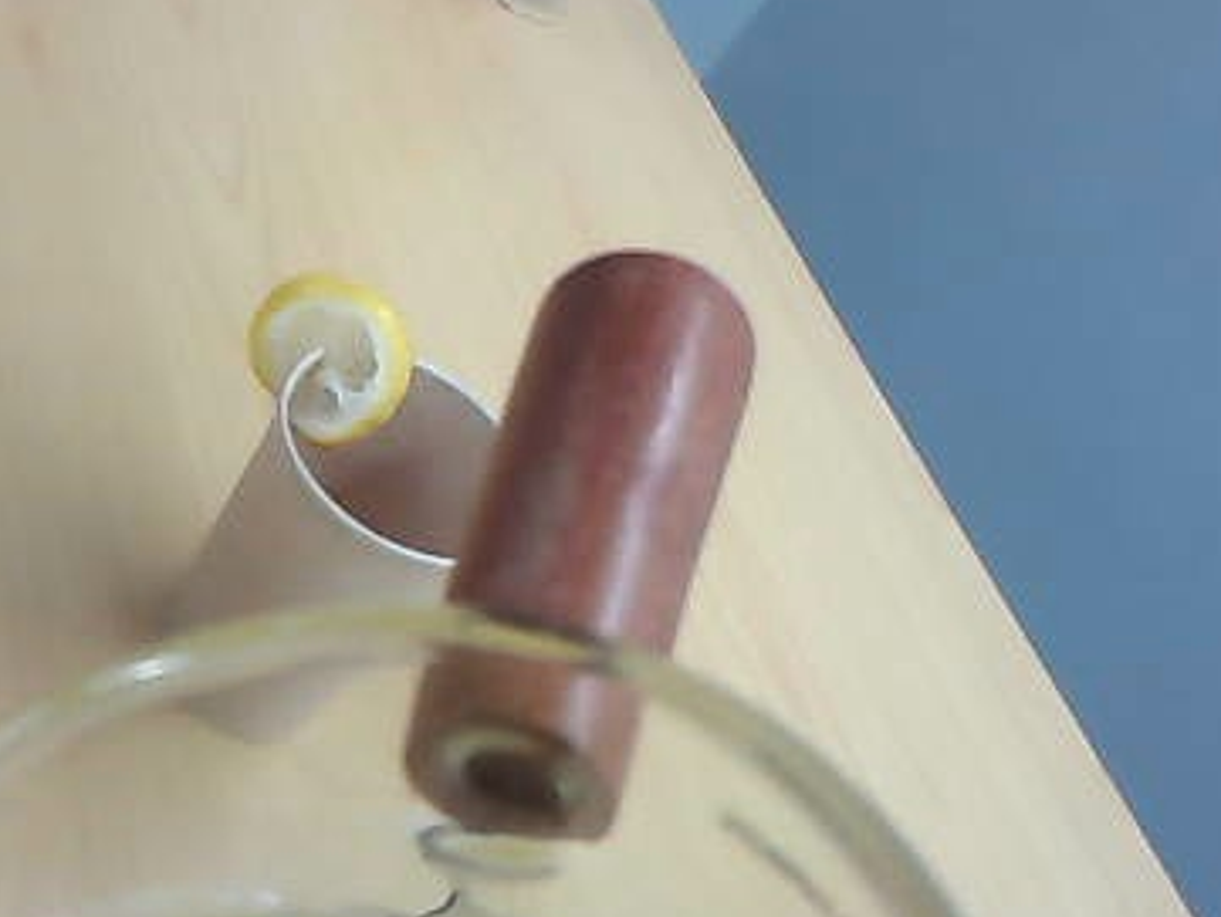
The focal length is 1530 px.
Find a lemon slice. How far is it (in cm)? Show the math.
Position in the image: (339, 319)
Endpoints: (280, 284), (383, 418)
Apparent size = sqrt((383 - 280)^2 + (418 - 284)^2) = 169 px
True size ≈ 4.3 cm
Distance = focal length * true size / apparent size = 1530 * 4.3 / 169 = 38.9 cm
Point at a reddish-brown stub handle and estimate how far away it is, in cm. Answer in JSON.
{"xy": [630, 384], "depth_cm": 10.8}
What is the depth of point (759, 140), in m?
2.668
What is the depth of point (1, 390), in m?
0.452
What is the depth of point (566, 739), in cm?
7.1
